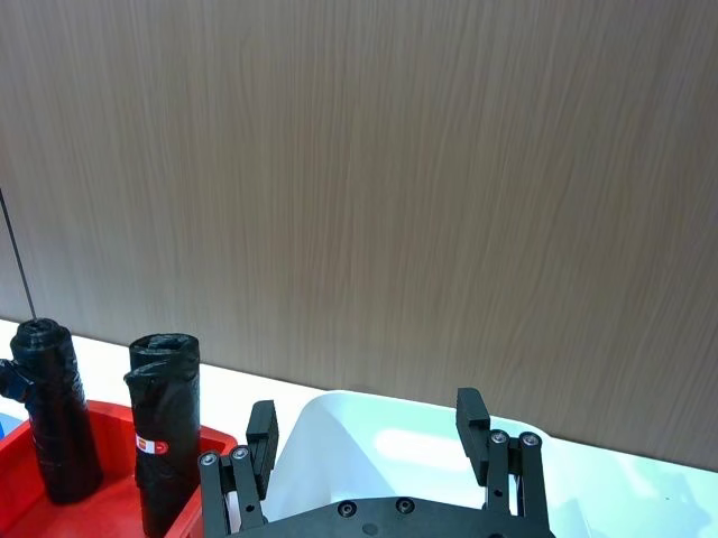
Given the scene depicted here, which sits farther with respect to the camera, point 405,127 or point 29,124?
point 29,124

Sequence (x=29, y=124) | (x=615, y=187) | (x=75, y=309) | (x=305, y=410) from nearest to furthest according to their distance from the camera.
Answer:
(x=305, y=410)
(x=615, y=187)
(x=29, y=124)
(x=75, y=309)

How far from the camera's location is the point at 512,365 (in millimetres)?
458

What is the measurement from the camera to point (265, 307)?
50.7 centimetres

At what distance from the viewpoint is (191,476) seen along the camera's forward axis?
1.104 ft

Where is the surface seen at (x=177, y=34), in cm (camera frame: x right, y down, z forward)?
(-16.7, -22.0, 40.9)

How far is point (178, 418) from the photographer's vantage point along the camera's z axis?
1.038 feet

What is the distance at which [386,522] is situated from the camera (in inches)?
4.23

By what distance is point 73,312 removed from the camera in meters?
0.581

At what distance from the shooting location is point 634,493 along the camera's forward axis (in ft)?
1.391

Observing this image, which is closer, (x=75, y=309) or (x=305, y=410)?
(x=305, y=410)

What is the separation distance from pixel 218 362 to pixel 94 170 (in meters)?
0.265

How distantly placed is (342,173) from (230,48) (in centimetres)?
15.2

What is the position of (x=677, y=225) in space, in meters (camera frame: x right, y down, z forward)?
(0.267, -0.037, 0.366)

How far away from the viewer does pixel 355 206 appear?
0.432 metres

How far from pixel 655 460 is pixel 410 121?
431 millimetres

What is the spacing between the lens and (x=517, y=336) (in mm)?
443

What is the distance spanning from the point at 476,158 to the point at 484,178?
1.9 centimetres

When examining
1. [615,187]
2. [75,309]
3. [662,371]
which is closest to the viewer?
[615,187]

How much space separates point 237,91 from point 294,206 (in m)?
0.121

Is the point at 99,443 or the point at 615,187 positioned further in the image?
the point at 99,443

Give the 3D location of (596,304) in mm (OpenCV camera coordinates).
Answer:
(223, 32, 409)

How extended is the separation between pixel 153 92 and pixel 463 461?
44.8 centimetres
